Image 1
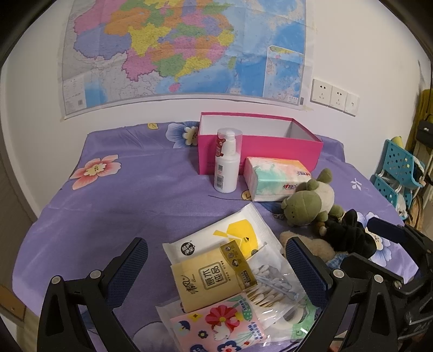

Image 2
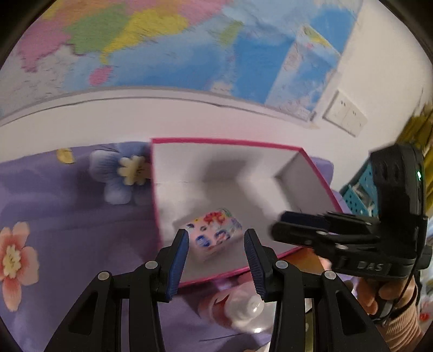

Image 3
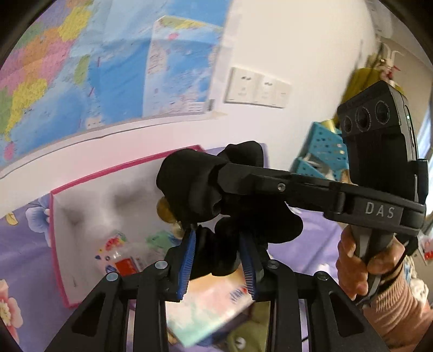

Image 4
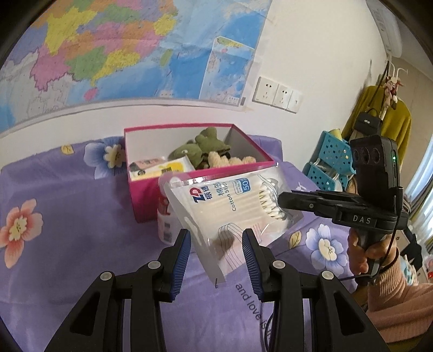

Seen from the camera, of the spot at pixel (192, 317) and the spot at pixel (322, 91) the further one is the spot at pixel (322, 91).
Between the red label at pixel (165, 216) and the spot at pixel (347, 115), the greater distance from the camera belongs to the spot at pixel (347, 115).
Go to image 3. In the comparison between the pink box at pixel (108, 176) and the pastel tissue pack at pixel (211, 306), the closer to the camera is the pastel tissue pack.
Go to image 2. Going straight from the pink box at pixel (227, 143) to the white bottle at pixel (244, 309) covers 8.5 inches.
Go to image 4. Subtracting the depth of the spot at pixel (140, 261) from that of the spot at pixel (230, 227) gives -3.3 inches.
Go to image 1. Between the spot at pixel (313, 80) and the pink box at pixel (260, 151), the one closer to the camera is the pink box at pixel (260, 151).
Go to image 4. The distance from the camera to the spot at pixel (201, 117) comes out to 16.7 inches.
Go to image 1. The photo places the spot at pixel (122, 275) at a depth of 2.7 inches.
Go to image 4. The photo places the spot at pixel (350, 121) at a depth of 32.6 inches.
